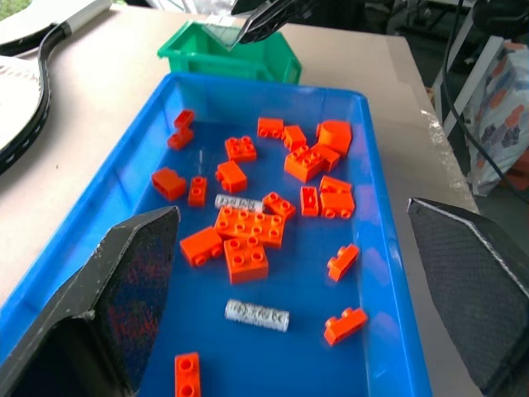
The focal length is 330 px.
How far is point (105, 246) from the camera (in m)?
0.068
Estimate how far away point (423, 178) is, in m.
0.351
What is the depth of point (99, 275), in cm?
6.0
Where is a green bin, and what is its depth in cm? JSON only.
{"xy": [246, 65], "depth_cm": 34.8}
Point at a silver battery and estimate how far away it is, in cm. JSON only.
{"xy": [223, 200], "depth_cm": 29.1}
